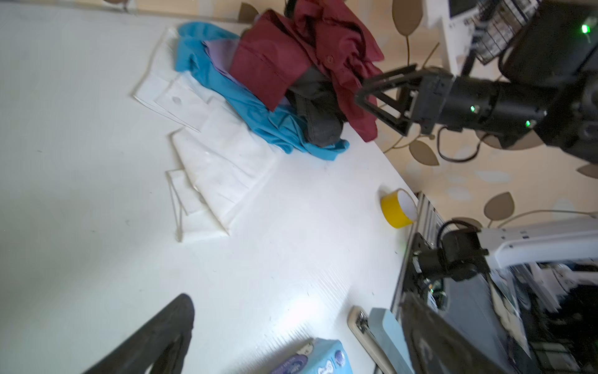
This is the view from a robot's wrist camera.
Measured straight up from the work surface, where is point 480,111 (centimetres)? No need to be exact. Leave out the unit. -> 27
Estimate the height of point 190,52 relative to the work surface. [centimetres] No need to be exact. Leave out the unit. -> 4
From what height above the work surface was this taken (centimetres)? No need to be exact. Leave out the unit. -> 29
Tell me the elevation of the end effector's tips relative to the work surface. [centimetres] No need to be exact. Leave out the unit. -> 20
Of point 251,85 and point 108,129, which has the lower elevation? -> point 108,129
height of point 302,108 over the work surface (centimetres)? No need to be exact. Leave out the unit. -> 6
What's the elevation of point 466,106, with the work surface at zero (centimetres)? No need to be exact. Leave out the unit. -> 27
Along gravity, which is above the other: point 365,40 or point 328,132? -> point 365,40
